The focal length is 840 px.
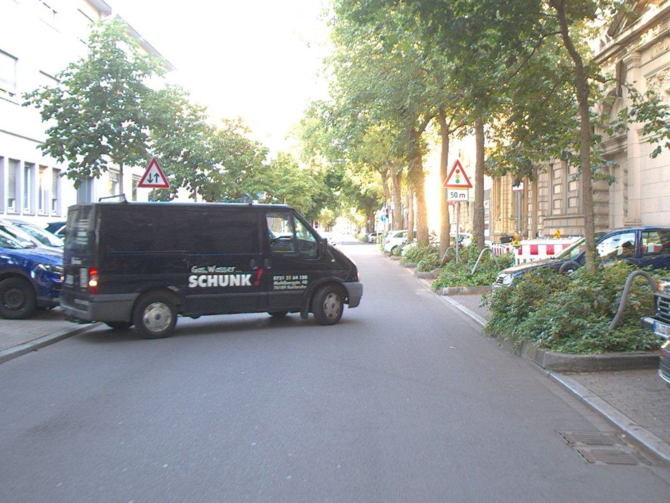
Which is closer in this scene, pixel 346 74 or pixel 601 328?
pixel 601 328

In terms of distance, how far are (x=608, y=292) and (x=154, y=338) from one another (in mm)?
6612

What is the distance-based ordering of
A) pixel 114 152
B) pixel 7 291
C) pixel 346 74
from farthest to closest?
pixel 346 74 → pixel 114 152 → pixel 7 291

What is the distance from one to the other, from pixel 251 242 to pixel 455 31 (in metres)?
4.55

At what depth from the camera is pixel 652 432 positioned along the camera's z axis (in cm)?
666

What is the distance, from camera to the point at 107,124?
751 inches

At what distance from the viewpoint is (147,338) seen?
41.9 ft

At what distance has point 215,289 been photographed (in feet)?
42.9

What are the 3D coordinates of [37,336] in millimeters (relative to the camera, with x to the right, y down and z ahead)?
(-4365, 1191, 12773)

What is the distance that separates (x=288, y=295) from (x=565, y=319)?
4.96m

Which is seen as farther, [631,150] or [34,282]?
[631,150]

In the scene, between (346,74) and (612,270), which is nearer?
(612,270)

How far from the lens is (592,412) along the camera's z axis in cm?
745

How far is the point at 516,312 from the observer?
11715mm

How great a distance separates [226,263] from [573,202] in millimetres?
22119

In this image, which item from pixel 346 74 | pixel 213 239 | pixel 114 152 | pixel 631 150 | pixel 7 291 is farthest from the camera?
pixel 346 74

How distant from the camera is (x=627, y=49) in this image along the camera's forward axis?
25184 mm

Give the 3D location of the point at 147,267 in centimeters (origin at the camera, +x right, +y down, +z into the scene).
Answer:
(-273, 22, 1256)

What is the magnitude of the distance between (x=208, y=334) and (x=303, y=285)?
5.58ft

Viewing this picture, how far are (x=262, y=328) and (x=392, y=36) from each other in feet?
16.2

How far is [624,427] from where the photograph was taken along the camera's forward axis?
6877 millimetres

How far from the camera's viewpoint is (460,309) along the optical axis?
57.2ft

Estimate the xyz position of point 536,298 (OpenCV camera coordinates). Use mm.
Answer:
(2842, 630, 11746)
